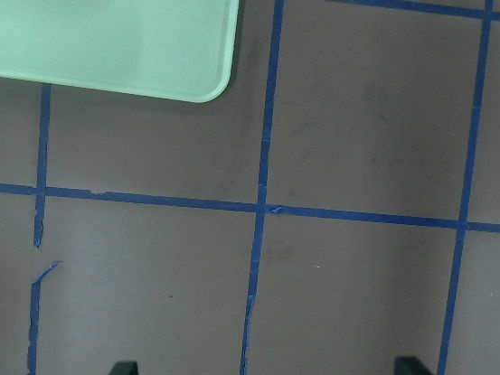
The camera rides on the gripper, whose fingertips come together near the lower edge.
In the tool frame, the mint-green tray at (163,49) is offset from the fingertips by 8.9 centimetres left, 20.8 centimetres up and 31.1 centimetres forward.
